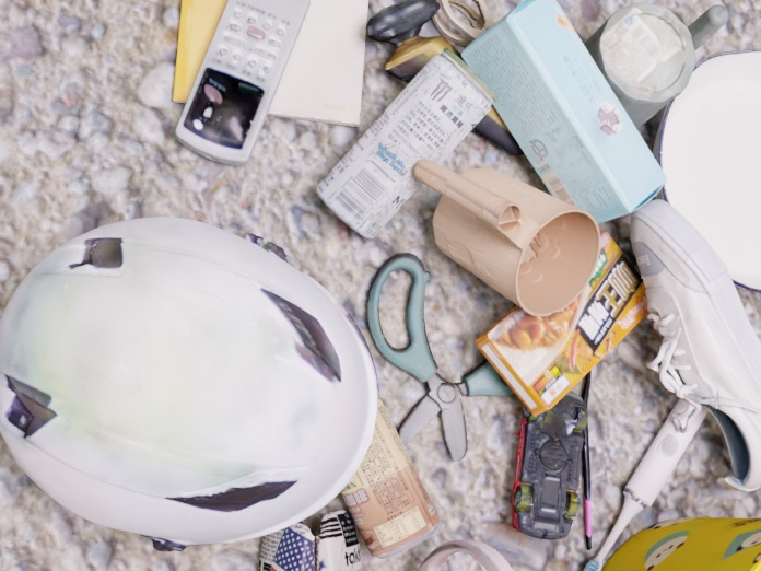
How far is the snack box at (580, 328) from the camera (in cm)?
79.5
